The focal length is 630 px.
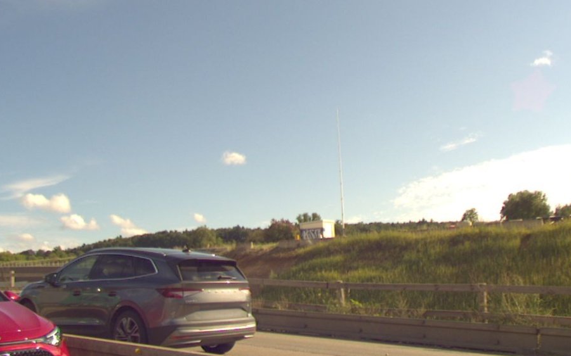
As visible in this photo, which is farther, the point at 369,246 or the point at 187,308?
the point at 369,246

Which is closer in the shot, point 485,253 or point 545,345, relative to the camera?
point 545,345

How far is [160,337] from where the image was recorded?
800cm

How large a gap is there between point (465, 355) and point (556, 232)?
40813mm

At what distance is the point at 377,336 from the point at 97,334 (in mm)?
6371

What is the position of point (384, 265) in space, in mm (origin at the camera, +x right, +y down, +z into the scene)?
(8618, 7465, 54623)

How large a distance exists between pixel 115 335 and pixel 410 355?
16.2 feet

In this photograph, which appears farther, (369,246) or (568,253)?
(369,246)

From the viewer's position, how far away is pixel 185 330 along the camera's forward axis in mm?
7674

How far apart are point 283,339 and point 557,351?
585 cm

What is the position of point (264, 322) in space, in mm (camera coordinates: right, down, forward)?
(-240, 1624, 7196)

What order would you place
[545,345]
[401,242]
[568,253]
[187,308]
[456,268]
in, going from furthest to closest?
[401,242] → [456,268] → [568,253] → [545,345] → [187,308]

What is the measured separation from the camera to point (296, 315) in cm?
740

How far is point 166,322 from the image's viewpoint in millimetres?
7936

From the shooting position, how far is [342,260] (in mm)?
59345

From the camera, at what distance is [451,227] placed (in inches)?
2368

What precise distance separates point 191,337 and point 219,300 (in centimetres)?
65

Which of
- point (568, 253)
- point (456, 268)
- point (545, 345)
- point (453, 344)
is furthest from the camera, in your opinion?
point (456, 268)

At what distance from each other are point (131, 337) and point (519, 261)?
138 feet

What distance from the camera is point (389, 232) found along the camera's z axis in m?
60.4

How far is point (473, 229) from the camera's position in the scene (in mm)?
53645

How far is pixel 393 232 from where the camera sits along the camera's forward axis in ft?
196

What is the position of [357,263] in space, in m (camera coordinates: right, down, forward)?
(6.62, 7.71, 57.71)
